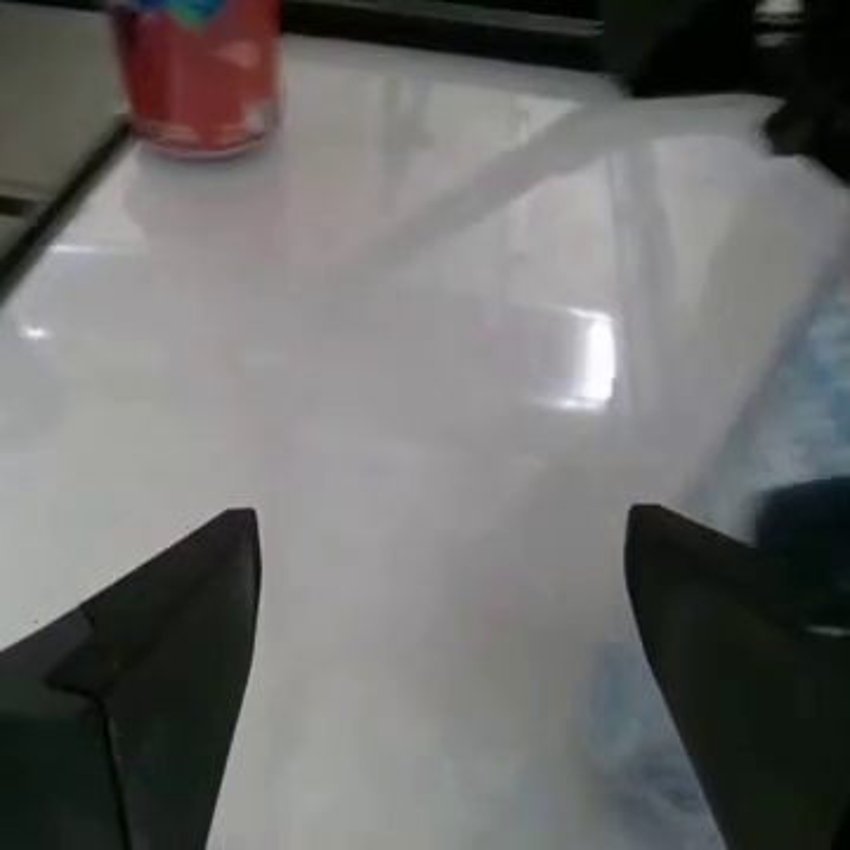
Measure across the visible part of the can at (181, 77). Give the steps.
Physical span ≈ 6.1 cm
Edge pixels: (121, 77), (279, 77)
Span in pixels = 279 − 121 = 158 px
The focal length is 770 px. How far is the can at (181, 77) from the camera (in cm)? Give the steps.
Depth = focal length × physical span / span in pixels = 770 × 6.1 / 158 = 29.7 cm
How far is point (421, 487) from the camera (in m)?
0.20
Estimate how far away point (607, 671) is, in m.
0.17
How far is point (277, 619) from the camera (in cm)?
17.5
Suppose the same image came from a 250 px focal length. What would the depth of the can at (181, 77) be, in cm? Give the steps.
Depth = focal length × physical span / span in pixels = 250 × 6.1 / 158 = 9.7 cm
